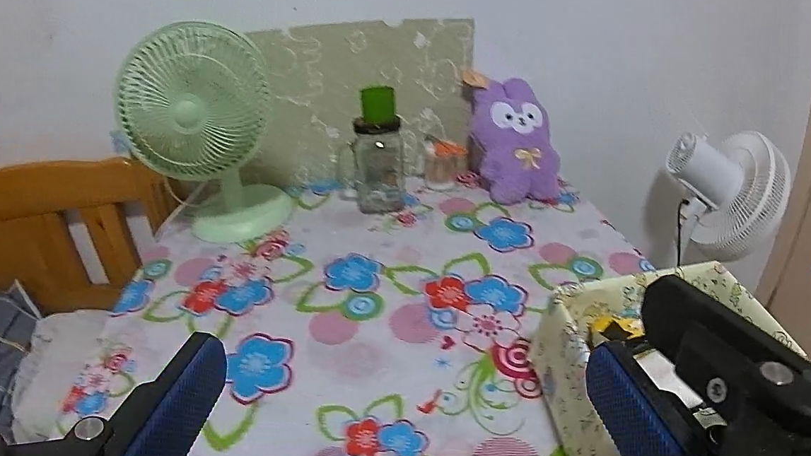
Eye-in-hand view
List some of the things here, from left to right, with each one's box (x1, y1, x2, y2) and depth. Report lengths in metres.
1. green electric fan: [115, 22, 293, 243]; 0.466 m
2. green patterned board: [243, 19, 474, 187]; 0.699 m
3. glass jar: [341, 117, 405, 214]; 0.646 m
4. purple plush toy: [470, 78, 560, 204]; 0.676 m
5. white electric fan: [666, 131, 790, 262]; 0.673 m

